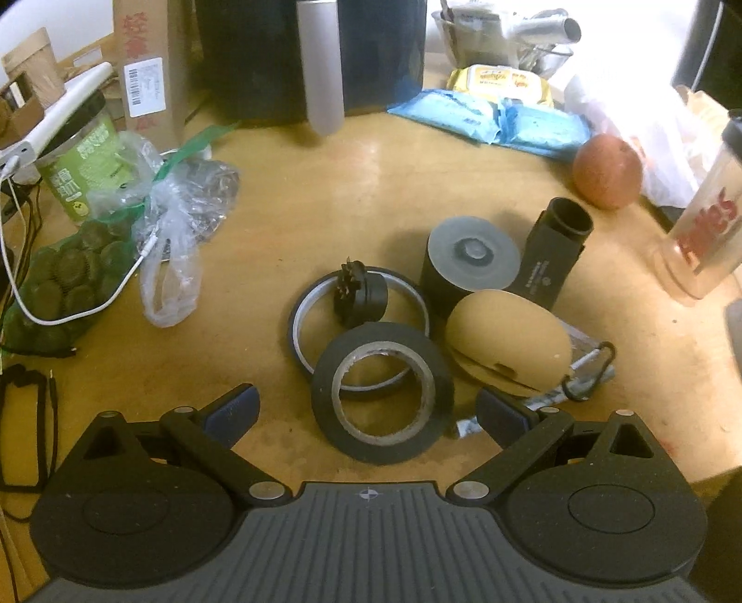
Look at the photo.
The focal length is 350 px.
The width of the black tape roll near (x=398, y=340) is 2.8 inches.
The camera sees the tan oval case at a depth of 6.1 inches.
